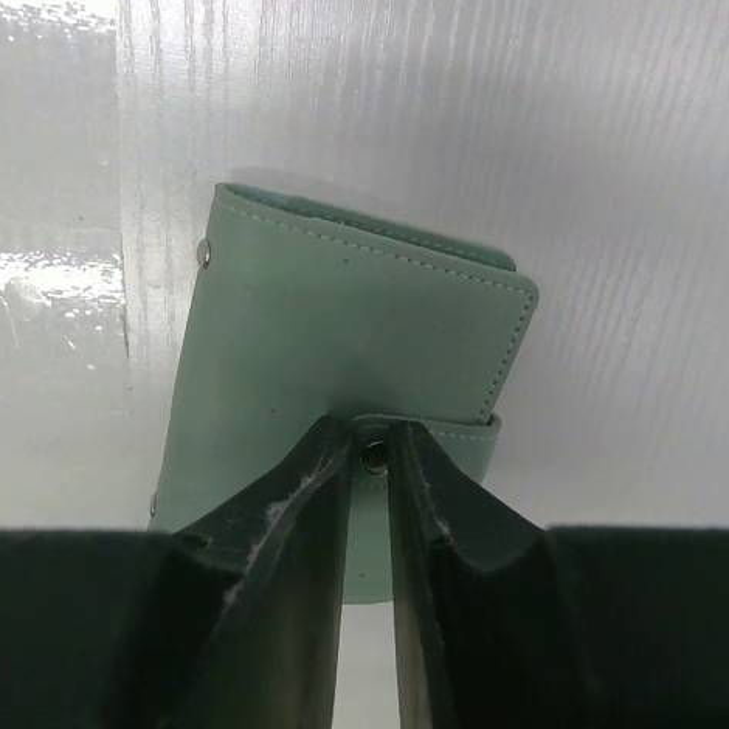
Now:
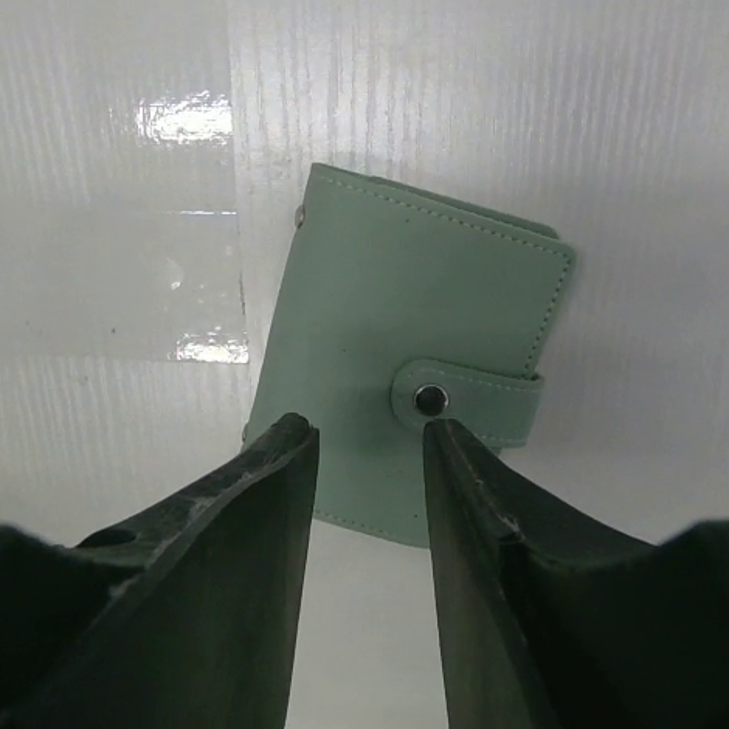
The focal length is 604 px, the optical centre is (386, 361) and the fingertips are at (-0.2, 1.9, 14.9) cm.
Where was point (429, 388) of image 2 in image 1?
[375, 446]
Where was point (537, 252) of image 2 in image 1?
[496, 289]
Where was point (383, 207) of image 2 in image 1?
[314, 245]
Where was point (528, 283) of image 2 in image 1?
[482, 327]
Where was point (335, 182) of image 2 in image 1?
[251, 215]
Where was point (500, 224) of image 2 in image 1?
[454, 259]
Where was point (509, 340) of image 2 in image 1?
[463, 386]
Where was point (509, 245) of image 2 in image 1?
[465, 284]
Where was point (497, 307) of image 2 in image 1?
[445, 355]
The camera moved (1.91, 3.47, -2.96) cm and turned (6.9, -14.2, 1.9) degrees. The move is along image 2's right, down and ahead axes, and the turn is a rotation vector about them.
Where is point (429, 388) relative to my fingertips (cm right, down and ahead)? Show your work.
In image 1: (375, 446)
Lens distortion: small
With the camera's turn undone = (375, 446) rotated by (-6.9, 14.2, -1.9) degrees = (533, 523)
Parallax in y = 523 - 388 = 135 px
Pixels from centre = 523 - 361 = 162 px
Depth = (focal length × move down - pixels from centre × move ahead) / parallax = (604 × 3.47 - 162 × (-2.96)) / 135 = (2095.88 - (-479.52)) / 135 = 2575.4 / 135 = 19.1 cm
Right of the camera = (x - centre x) × depth / focal length = (429 - 386) × 19.1 / 604 = 1.4 cm
Down from the camera = (y - centre y) × depth / focal length = (388 - 361) × 19.1 / 604 = 0.9 cm
From the fingertips = (right, down, depth) - fingertips = (1.4, 0.9, 19.1) - (-0.2, 1.9, 14.9) = (1.6, -1.0, 4.2) cm
Would closing now pinch that exact spot? no
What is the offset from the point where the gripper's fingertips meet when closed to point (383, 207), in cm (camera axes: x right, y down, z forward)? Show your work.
In image 1: (314, 245)
Lens distortion: small
With the camera's turn undone = (314, 245) rotated by (-6.9, 14.2, -1.9) degrees = (462, 319)
Parallax in y = 319 - 207 = 112 px
Pixels from centre = 319 - 361 = -42 px
Depth = (focal length × move down - pixels from centre × move ahead) / parallax = (604 × 3.47 - (-42) × (-2.96)) / 112 = (2095.88 - 124.32) / 112 = 1971.56 / 112 = 17.6 cm
Right of the camera = (x - centre x) × depth / focal length = (383 - 386) × 17.6 / 604 = -0.1 cm
Down from the camera = (y - centre y) × depth / focal length = (207 - 361) × 17.6 / 604 = -4.5 cm
From the fingertips = (right, down, depth) - fingertips = (-0.1, -4.5, 17.6) - (-0.2, 1.9, 14.9) = (0.1, -6.4, 2.7) cm
Would closing now pinch that exact spot? no
